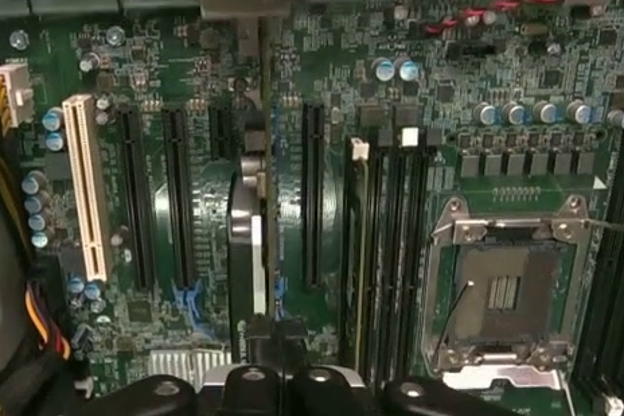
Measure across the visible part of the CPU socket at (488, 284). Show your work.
True size: about 7.6 cm
Opposite edges: (427, 285), (580, 283)
Apparent size = sqrt((580 - 427)^2 + (285 - 283)^2) = 153 px
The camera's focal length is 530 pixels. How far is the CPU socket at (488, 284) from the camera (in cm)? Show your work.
Depth = focal length * true size / apparent size = 530 * 7.6 / 153 = 26.3 cm
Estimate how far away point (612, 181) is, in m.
0.244
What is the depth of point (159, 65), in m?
0.231
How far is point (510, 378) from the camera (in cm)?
26.8
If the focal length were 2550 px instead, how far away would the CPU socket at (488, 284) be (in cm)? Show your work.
Depth = focal length * true size / apparent size = 2550 * 7.6 / 153 = 126.7 cm
